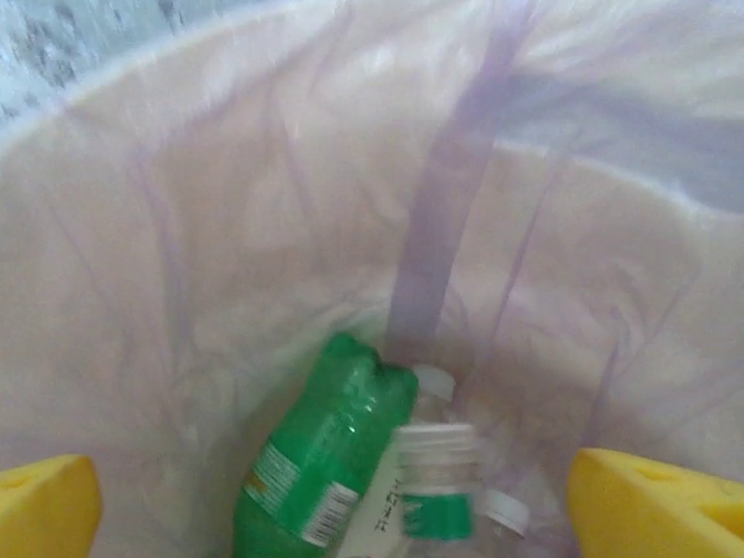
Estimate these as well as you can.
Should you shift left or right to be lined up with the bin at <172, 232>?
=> left
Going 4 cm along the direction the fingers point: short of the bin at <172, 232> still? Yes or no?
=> yes
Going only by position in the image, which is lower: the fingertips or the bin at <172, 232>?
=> the fingertips
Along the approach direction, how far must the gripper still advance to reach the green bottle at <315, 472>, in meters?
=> 0.119
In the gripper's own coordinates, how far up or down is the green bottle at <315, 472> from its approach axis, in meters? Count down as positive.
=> 0.120
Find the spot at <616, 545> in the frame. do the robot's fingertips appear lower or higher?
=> higher
